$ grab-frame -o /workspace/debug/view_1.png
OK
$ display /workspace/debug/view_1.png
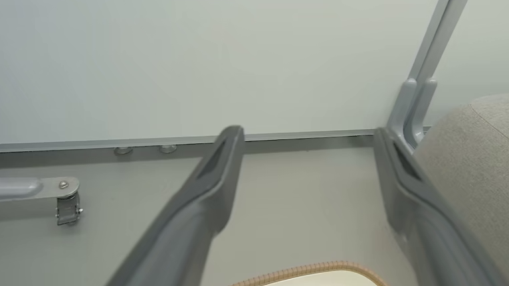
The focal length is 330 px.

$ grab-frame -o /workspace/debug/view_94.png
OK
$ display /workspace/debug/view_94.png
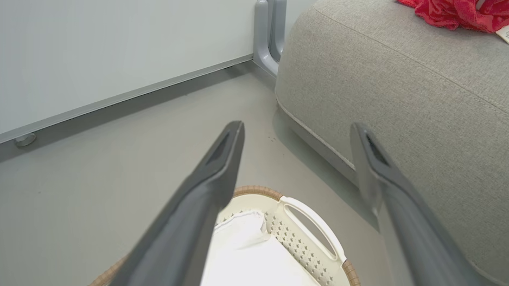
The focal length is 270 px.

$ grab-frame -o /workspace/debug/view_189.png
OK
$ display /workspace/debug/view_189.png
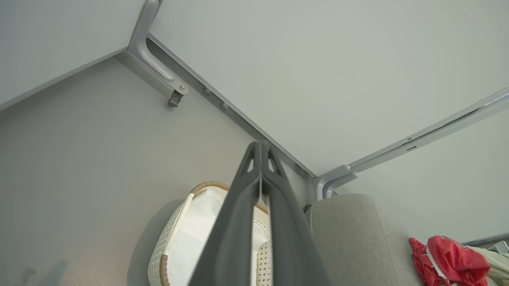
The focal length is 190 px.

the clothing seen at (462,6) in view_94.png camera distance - 30.4 cm
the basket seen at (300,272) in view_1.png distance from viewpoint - 43.9 cm
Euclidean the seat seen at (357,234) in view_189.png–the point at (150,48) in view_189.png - 95.4 cm
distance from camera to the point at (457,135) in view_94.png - 30.5 cm
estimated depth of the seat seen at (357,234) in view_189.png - 56.7 cm
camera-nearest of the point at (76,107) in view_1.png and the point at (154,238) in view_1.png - the point at (154,238) in view_1.png
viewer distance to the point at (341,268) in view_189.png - 53.6 cm
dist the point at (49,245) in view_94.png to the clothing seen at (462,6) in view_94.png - 73.8 cm
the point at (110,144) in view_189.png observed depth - 48.3 cm
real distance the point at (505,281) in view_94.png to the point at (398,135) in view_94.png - 26.6 cm
